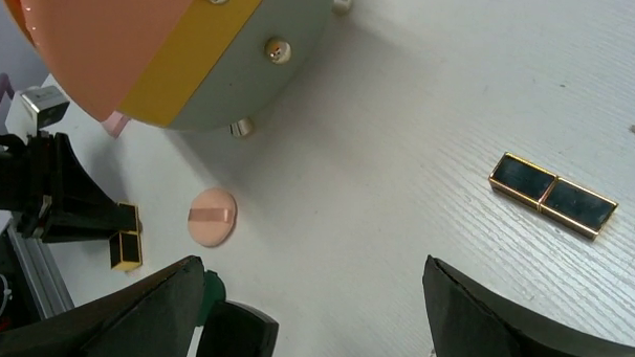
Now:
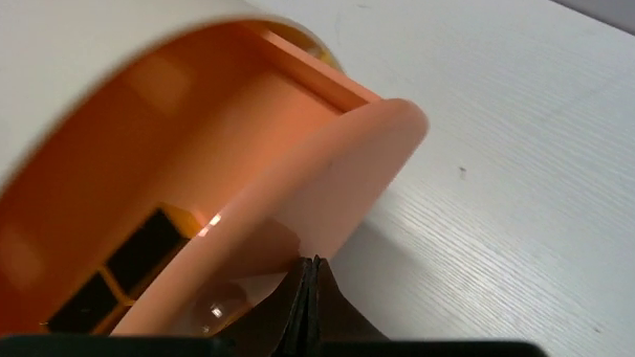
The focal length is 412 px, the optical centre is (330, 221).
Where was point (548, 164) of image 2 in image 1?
out of view
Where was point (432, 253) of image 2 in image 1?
[412, 45]
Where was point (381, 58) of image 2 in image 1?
out of view
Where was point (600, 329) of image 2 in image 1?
[564, 84]
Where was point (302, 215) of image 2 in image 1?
out of view
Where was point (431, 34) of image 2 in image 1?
out of view
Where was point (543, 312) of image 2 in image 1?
[509, 77]
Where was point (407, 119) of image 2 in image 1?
out of view
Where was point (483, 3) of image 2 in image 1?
out of view
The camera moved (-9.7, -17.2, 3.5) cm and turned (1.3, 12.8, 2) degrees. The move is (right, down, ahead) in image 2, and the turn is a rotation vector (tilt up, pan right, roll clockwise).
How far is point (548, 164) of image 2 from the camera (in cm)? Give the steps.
In image 1: out of view, so can't triangulate
Depth by eye ≈ 32.2 cm
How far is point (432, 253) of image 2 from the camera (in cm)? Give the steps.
In image 1: (412, 45)
Lens distortion: small
Corrected for the turn = (412, 45) rotated by (-1.3, -12.8, -2) degrees = (313, 58)
Shift in y = 58 − 253 = -195 px
Pixels from centre = 58 − 221 = -163 px
Depth = (focal length × move down − pixels from centre × move ahead) ÷ shift = (412 × (-17.2) − (-163) × 3.5) ÷ (-195) = (-7086.4 − (-570.5)) ÷ (-195) = -6515.9 ÷ (-195) = 33.4 cm
